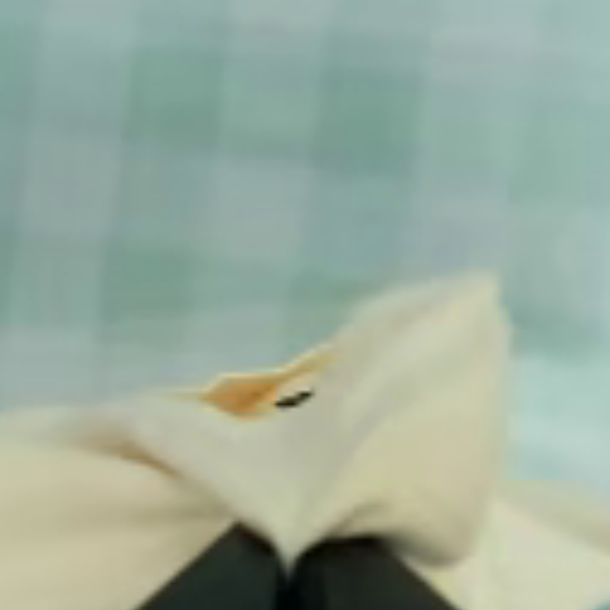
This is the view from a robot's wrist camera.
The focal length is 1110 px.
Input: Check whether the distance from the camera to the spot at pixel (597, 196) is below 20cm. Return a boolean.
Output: false
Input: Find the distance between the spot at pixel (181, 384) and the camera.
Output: 46.4cm
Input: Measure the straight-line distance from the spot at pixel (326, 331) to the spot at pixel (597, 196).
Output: 11.9cm
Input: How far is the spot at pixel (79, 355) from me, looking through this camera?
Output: 47.0cm
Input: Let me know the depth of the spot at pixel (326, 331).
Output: 45.4cm
